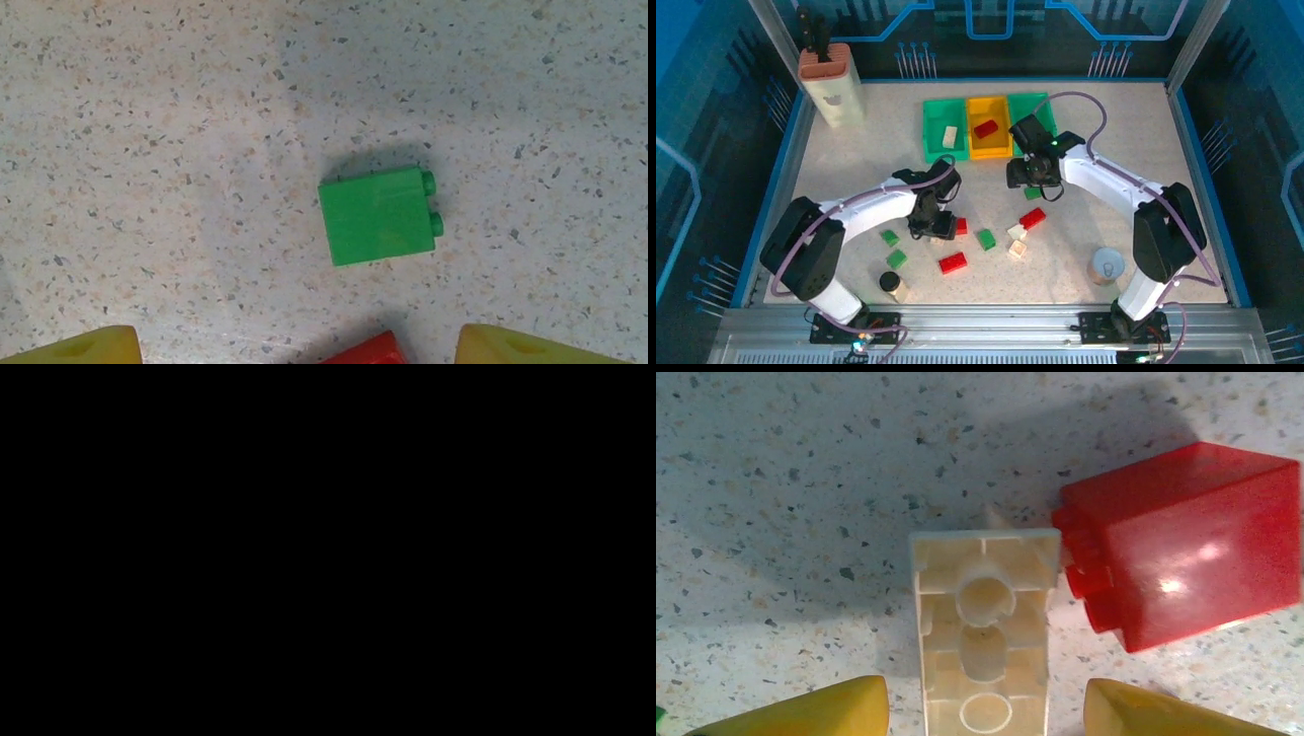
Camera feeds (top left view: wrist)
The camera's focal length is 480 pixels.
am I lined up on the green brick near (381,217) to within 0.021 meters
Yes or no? no
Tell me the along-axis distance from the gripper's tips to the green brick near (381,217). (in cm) Moving straight along its axis, the tool tip reaches the level of the green brick near (381,217) after 8.1 centimeters.
